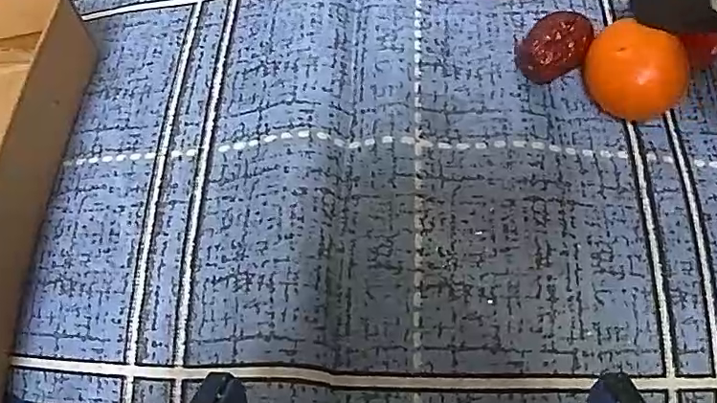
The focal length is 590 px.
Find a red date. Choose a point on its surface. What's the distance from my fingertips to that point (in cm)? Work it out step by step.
Where the fingertips would meet: at (417, 377), depth ≈ 13.1 cm
Red date: at (556, 44), depth ≈ 17.5 cm
Forward = object depth - fingertip depth = 17.5 - 13.1 = 4.4 cm
Right of the fingertips ≈ 4.3 cm
Down from the fingertips ≈ -9.1 cm
Straight-line distance = sqrt(forward^2 + right^2 + down^2) = sqrt(4.4^2 + 4.3^2 + (-9.1)^2) = 11.0 cm
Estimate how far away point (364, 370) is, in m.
0.15
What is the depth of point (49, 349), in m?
0.15
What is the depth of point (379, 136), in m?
0.18
